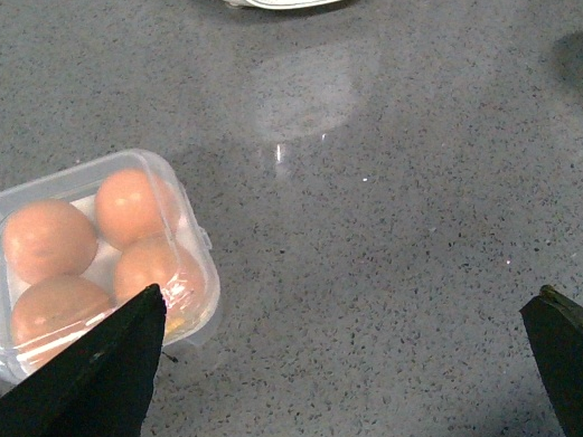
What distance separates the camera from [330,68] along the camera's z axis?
36.1 centimetres

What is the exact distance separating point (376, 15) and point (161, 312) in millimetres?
378

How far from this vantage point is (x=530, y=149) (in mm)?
322

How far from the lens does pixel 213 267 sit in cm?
22.4

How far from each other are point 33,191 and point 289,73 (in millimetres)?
212

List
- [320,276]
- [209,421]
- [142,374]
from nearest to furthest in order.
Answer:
[142,374]
[209,421]
[320,276]

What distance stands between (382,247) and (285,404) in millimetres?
109

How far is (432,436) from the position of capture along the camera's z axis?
225 millimetres

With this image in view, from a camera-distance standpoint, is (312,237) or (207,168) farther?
(207,168)

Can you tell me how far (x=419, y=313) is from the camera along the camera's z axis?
0.845ft

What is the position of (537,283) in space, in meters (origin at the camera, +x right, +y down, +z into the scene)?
(0.150, 0.040, 0.268)

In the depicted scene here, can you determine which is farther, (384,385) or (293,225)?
(293,225)

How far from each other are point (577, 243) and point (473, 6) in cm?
25.1

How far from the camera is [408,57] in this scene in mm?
371

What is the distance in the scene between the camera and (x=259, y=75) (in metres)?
0.35

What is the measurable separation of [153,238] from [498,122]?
26.7cm

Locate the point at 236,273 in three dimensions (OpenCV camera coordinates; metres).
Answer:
(-0.032, 0.032, 0.268)

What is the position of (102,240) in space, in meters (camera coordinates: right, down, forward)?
(-0.093, 0.011, 0.222)

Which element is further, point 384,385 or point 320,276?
point 320,276

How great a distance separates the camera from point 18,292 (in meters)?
0.20

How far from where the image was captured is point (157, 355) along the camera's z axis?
0.10 meters

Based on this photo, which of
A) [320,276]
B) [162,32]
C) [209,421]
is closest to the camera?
[209,421]

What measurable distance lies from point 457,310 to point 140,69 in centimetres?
29.2
